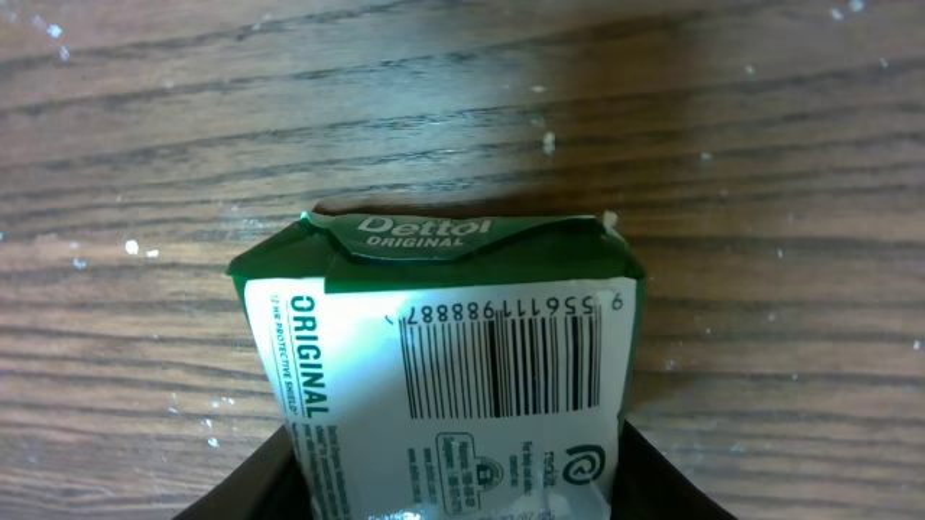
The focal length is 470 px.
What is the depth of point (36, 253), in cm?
9.6
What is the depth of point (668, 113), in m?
0.072
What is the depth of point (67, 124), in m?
0.084
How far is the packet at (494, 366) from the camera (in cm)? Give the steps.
Actual span: about 5.0 cm
Edges: (265, 366), (630, 366)
Span in the image = 630 - 265 = 365 px
Depth = focal length * actual span / span in the image = 470 * 5.0 / 365 = 6.4 cm
